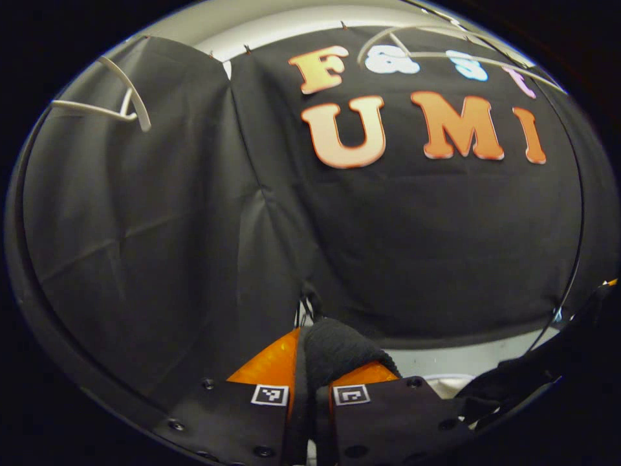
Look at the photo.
Checking the spot at (283, 203) against the spot at (223, 345), the one with less depth is the spot at (223, 345).
From the viewpoint of this photo, the spot at (269, 199) is 771 millimeters away.
For the spot at (183, 233) versus the spot at (229, 263), the deeper object is the spot at (229, 263).
